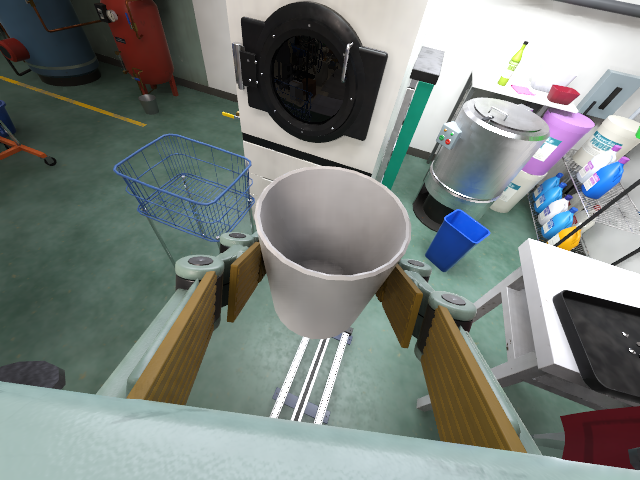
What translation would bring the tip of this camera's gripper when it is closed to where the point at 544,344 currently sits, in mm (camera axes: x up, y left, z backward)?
(-281, -637, -554)

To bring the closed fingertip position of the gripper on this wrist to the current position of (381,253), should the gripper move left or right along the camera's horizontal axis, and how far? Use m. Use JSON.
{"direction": "right", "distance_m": 0.041}

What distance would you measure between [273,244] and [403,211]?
0.09 metres

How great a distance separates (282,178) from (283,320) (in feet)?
0.35

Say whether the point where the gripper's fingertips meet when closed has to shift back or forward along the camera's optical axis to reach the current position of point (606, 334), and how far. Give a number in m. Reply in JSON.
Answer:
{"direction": "forward", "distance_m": 0.569}

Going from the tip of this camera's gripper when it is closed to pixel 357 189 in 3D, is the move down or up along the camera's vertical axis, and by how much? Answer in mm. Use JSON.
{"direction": "up", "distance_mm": 52}

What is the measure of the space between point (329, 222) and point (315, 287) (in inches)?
3.56

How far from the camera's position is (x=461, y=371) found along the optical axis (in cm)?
8.4

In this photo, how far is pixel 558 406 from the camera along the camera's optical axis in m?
1.61

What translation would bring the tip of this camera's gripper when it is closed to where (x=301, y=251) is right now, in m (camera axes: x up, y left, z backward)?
(0.007, 0.019, -0.035)

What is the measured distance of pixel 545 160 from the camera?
2245 millimetres

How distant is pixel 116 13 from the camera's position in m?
2.63

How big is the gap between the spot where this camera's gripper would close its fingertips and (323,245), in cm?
3.7

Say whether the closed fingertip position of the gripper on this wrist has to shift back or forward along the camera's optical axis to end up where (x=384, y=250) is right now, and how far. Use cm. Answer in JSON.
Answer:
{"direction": "back", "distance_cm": 1.9}

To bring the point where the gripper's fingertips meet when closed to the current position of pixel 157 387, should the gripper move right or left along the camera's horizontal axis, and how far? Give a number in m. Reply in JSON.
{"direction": "left", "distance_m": 0.039}

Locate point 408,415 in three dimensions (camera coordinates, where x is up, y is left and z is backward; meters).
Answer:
(-0.989, -0.499, -1.491)

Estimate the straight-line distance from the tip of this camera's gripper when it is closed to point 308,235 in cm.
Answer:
3.3

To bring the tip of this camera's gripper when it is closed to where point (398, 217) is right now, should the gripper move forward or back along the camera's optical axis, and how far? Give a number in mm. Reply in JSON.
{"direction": "back", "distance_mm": 36}

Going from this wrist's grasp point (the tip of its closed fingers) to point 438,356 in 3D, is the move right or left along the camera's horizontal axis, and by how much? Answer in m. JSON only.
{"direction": "right", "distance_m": 0.045}

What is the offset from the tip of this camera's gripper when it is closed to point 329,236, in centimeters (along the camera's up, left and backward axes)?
(2.0, -0.6, -2.6)
